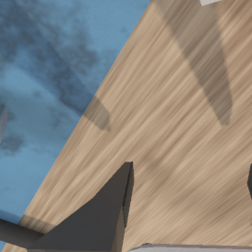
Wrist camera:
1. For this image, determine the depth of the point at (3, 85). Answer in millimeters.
The depth is 139 mm.
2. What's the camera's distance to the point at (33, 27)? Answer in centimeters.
Looks like 11.8 cm.
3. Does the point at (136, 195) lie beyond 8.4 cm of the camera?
Yes.
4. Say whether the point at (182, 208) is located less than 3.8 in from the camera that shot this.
No.
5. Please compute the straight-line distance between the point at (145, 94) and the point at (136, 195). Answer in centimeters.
Approximately 7.7 cm.
